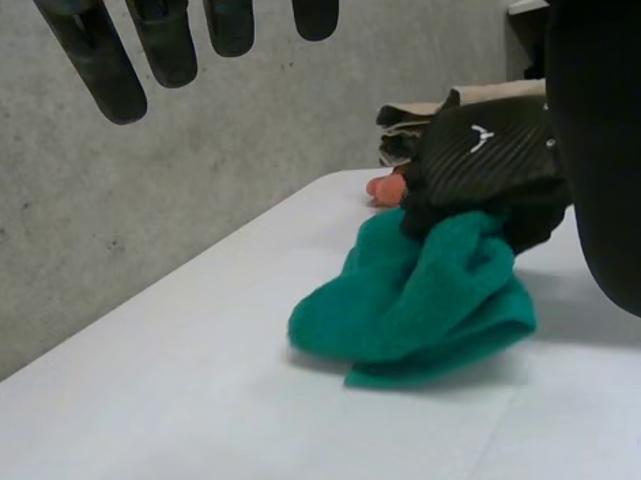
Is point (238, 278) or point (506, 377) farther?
point (238, 278)

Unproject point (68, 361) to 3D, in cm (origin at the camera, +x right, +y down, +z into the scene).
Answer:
(-28.4, 13.7, 60.7)

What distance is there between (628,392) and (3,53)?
0.690 meters

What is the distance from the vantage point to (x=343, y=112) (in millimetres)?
1058

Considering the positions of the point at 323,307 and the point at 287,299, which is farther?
the point at 287,299

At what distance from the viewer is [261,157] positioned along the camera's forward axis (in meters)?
0.903

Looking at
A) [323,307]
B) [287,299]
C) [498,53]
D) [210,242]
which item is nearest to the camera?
[323,307]

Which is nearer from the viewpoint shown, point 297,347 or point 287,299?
point 297,347

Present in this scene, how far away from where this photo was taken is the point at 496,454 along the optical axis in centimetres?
31.0

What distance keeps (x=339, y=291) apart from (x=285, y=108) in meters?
0.575

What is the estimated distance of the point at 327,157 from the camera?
3.374 feet

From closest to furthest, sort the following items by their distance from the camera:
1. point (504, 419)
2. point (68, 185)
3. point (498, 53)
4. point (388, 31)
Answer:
point (504, 419)
point (68, 185)
point (388, 31)
point (498, 53)

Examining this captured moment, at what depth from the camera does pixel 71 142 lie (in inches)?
26.30

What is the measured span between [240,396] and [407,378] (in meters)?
0.140

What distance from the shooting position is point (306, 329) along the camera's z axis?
44.1 centimetres

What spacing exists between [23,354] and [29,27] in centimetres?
38.4

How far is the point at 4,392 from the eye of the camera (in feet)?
1.928

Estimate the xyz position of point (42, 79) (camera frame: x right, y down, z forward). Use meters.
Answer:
(-0.330, -0.192, 0.639)

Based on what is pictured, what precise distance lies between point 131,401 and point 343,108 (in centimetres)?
73.7

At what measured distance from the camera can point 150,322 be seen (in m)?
0.633

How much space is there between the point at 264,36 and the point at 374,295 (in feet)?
2.055

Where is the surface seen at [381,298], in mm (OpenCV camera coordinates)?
(48, 46, 421)

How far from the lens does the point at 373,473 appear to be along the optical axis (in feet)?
1.061
